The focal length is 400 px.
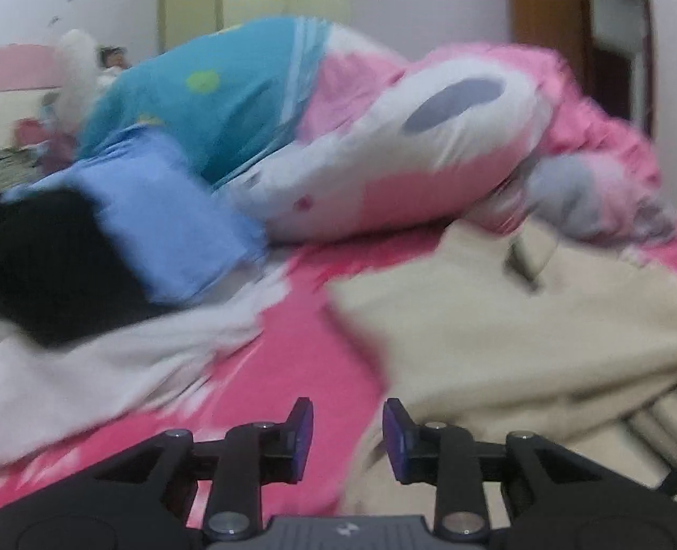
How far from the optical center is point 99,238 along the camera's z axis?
28.5 centimetres

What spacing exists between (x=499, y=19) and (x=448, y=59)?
7.170ft

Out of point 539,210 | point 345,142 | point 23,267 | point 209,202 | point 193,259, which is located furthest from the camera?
point 539,210

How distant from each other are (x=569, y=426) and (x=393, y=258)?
1.123ft

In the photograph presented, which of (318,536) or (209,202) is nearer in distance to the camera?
(318,536)

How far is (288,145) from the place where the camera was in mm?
652

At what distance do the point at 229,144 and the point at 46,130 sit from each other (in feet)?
2.362

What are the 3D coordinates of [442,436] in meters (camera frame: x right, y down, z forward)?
(0.027, 0.042, 0.095)

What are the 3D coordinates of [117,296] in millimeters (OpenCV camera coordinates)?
(-178, 13, 284)

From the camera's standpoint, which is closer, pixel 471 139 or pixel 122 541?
pixel 122 541

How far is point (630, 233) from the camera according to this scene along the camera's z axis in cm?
55.9

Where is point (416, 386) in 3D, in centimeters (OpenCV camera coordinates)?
(5.1, 7.2, 24.5)

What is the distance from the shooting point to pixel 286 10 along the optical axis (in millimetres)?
1840

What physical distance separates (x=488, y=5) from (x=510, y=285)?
2.572 m

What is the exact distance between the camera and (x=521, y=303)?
0.345m

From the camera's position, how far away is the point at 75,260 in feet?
0.865

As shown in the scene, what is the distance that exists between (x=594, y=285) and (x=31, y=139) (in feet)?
4.213

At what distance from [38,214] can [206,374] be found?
20.0 cm

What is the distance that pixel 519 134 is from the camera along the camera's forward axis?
533mm

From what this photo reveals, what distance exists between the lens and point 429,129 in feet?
1.570

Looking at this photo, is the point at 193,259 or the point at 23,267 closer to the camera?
the point at 23,267

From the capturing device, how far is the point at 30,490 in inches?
6.66

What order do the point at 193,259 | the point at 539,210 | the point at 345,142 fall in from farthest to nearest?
the point at 539,210 > the point at 345,142 > the point at 193,259
